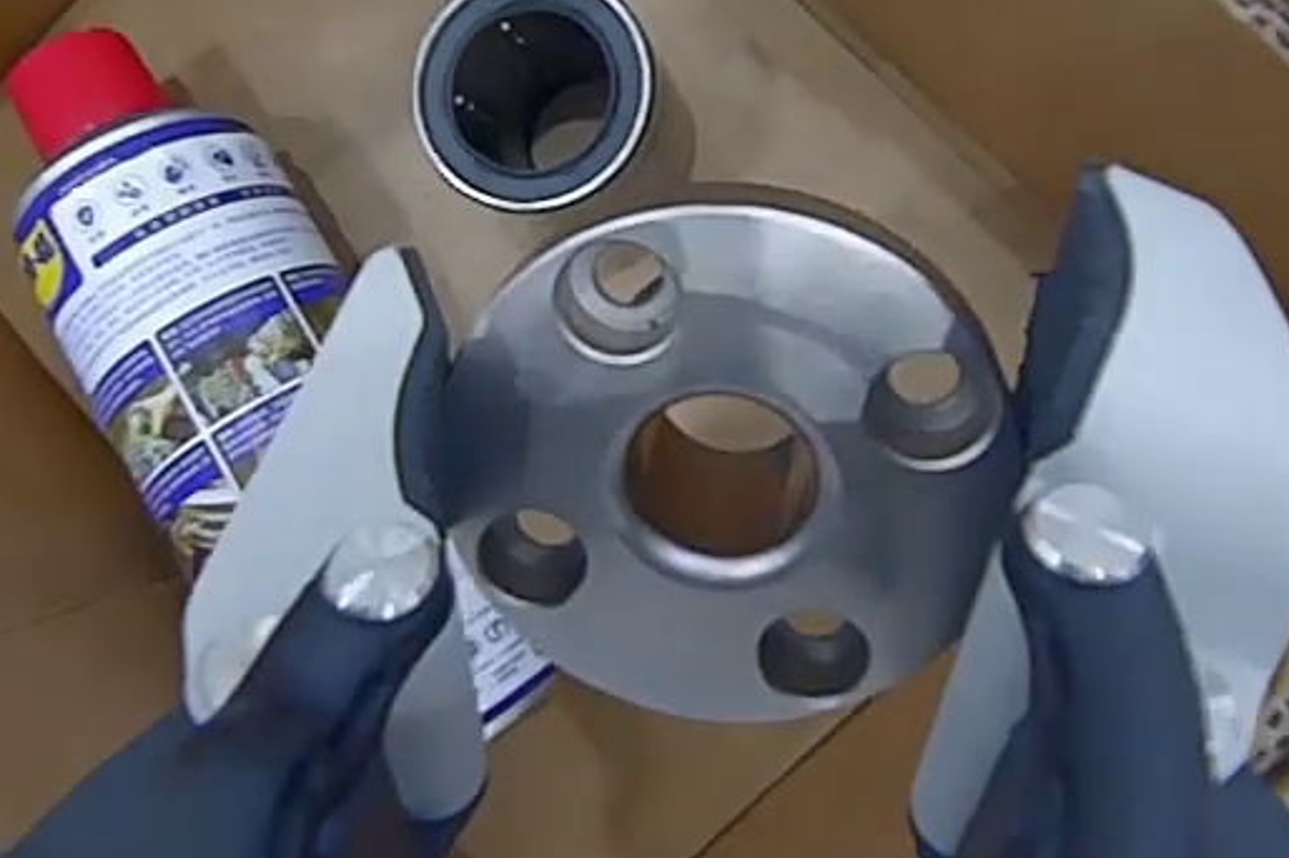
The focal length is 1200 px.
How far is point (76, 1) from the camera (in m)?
0.345
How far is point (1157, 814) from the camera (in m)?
0.071
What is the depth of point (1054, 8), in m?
0.194
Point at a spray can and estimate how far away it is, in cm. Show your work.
Location: (184, 282)
Endpoints: (56, 338), (300, 198)
Span in the image = √((300 − 56)² + (338 − 198)²) = 281 px
Real span ≈ 6.2 cm
Depth = focal length × real span ÷ span in the image = 1200 × 6.2 ÷ 281 = 26.5 cm
